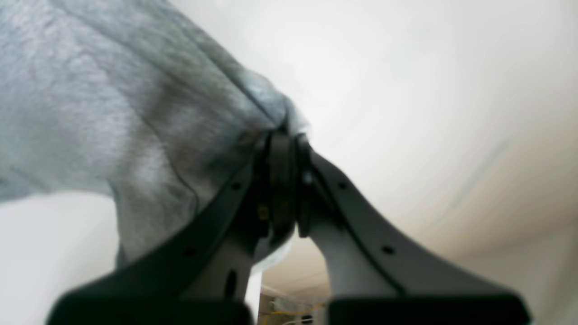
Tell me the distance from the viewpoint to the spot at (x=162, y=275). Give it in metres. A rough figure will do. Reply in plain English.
From the lens, the spot at (x=162, y=275) is about 0.05 meters away.
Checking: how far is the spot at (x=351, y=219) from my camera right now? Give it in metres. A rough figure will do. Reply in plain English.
From the lens, the spot at (x=351, y=219) is about 0.07 meters away.
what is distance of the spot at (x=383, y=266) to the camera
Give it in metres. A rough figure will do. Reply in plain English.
The depth at the spot at (x=383, y=266) is 0.05 meters.
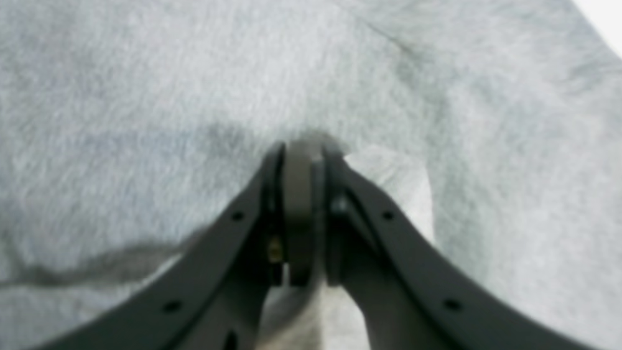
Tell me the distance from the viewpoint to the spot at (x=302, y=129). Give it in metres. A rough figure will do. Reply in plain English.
From the lens, the spot at (x=302, y=129) is about 0.20 meters away.
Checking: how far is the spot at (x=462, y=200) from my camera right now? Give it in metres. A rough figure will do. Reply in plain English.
From the lens, the spot at (x=462, y=200) is about 0.19 meters away.
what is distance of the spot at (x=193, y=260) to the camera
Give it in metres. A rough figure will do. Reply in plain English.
The depth at the spot at (x=193, y=260) is 0.07 meters.
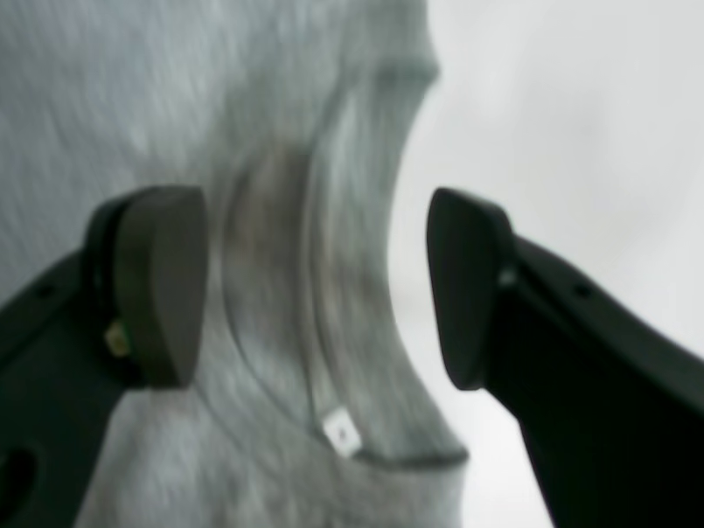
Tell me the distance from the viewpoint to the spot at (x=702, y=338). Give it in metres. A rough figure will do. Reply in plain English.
From the lens, the spot at (x=702, y=338) is about 0.19 meters away.
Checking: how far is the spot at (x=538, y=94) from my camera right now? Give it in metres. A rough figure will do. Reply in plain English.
From the lens, the spot at (x=538, y=94) is about 0.19 meters away.
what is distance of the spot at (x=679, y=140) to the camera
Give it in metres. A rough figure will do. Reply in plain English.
The depth at the spot at (x=679, y=140) is 0.19 meters.
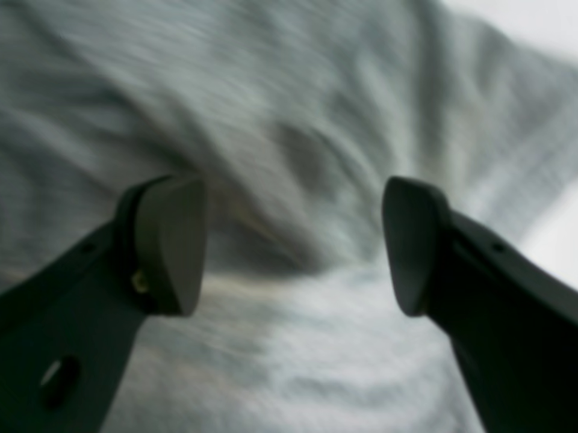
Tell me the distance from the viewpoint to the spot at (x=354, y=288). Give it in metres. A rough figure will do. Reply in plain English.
From the lens, the spot at (x=354, y=288) is about 0.16 meters away.
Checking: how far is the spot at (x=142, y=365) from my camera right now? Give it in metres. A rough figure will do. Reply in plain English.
From the lens, the spot at (x=142, y=365) is about 0.15 meters away.
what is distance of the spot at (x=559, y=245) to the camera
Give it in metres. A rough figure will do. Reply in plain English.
The depth at the spot at (x=559, y=245) is 0.17 meters.
